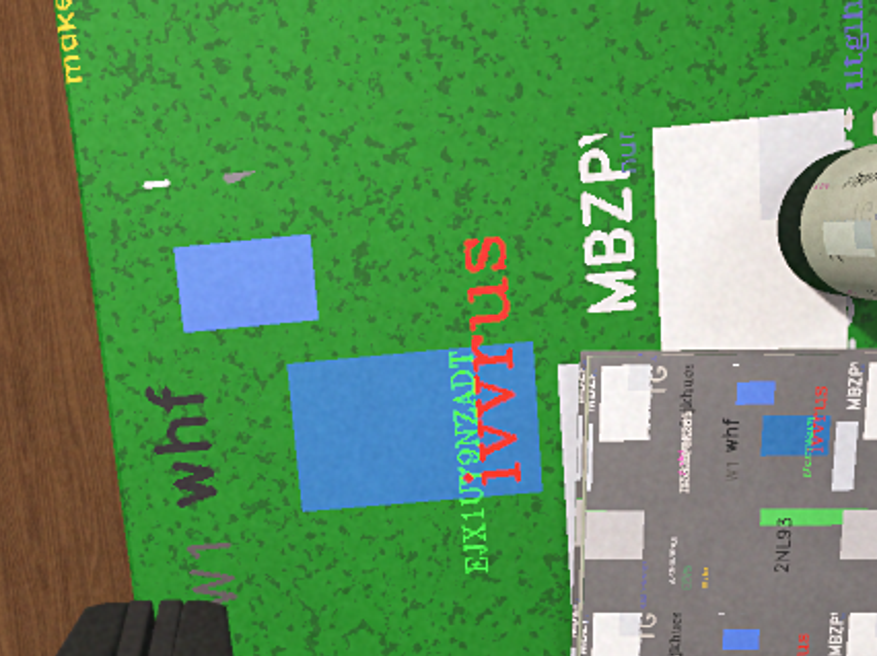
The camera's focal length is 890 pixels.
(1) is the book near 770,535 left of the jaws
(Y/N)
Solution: N
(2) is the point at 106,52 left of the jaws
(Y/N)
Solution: Y
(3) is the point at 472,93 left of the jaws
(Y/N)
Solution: N
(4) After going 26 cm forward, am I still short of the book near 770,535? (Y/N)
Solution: N
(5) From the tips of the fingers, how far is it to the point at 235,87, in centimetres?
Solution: 23.3 cm
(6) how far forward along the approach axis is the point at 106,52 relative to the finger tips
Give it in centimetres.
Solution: 23.8 cm
